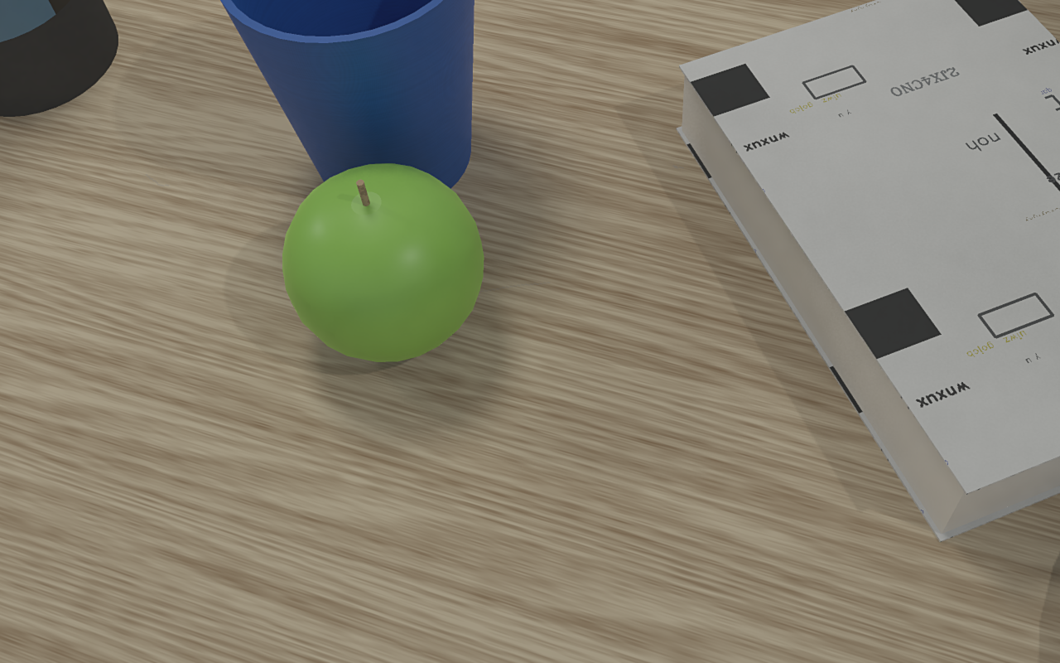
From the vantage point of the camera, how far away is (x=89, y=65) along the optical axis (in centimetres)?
50.0

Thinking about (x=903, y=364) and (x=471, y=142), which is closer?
(x=903, y=364)

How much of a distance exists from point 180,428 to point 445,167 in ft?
0.456

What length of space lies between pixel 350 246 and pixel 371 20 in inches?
5.18

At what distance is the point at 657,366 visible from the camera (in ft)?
1.321

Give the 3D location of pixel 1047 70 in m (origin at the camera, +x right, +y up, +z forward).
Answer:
(0.191, 0.096, 0.420)

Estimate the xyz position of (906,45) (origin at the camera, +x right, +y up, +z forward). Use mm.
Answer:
(143, 108, 432)

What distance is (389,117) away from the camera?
39.9 cm

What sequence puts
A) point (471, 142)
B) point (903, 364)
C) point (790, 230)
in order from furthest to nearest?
point (471, 142) > point (790, 230) > point (903, 364)

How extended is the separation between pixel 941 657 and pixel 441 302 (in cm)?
18.8

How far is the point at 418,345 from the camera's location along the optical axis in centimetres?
38.2

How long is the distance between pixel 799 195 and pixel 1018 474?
0.118 meters

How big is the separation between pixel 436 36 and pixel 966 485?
0.218 metres

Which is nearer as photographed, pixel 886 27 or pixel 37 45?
pixel 886 27

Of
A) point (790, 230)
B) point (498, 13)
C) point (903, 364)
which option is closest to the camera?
point (903, 364)

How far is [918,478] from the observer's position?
0.361m

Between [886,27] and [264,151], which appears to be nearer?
[886,27]

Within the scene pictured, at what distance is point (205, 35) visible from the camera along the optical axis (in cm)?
51.9

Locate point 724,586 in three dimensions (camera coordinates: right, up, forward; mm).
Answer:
(61, -80, 356)

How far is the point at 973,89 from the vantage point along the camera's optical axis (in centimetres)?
41.7

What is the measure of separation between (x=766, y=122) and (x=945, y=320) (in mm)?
101

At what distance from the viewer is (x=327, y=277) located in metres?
0.367

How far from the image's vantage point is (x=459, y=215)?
38.2cm
